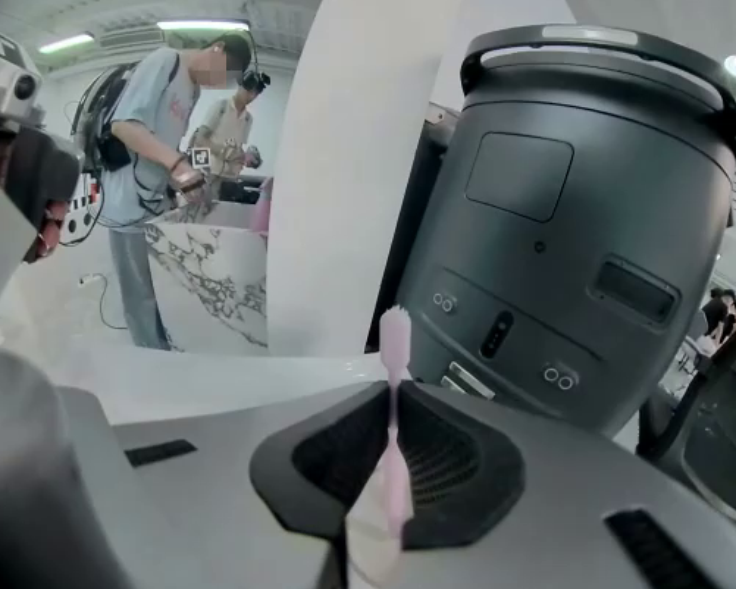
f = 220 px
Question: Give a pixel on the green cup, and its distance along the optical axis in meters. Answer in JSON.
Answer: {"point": null, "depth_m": null}

Question: Is point x=272, y=318 further away from the camera than point x=494, y=121? Answer in JSON.
Answer: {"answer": true}

Question: Point to a pink toothbrush, then give the depth in meters. Answer in JSON.
Answer: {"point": [394, 338], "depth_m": 0.108}

